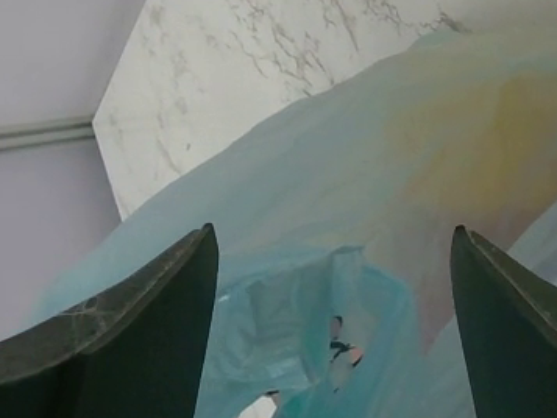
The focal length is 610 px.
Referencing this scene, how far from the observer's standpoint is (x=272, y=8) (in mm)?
467

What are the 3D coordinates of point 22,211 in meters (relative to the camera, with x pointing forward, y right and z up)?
(0.909, -0.362, -0.001)

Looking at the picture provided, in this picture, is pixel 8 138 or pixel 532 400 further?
pixel 8 138

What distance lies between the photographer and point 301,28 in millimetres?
441

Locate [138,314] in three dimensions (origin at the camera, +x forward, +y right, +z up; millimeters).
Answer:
(96, -21, -16)

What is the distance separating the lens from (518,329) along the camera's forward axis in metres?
0.094

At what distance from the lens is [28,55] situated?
2.429 ft

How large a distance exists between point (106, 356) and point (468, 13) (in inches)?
11.29

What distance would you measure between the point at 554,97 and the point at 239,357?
0.182m

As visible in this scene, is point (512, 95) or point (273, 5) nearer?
point (512, 95)

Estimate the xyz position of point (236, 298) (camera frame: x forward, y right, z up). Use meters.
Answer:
(0.160, -0.010, -0.023)

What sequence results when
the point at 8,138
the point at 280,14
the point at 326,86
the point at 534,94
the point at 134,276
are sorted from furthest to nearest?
1. the point at 8,138
2. the point at 280,14
3. the point at 326,86
4. the point at 534,94
5. the point at 134,276

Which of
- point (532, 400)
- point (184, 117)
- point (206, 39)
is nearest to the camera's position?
point (532, 400)

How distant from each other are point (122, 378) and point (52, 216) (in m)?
0.889

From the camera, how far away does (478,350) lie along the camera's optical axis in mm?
122

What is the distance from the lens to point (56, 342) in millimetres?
86

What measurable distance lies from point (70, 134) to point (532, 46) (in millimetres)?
816

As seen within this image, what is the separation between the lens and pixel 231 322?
0.527ft

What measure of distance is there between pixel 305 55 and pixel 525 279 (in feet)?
1.194

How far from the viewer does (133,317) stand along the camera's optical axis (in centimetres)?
9.5

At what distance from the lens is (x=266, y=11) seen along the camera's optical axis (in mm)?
477

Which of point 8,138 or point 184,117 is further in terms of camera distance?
point 8,138

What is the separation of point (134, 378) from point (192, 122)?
555 millimetres
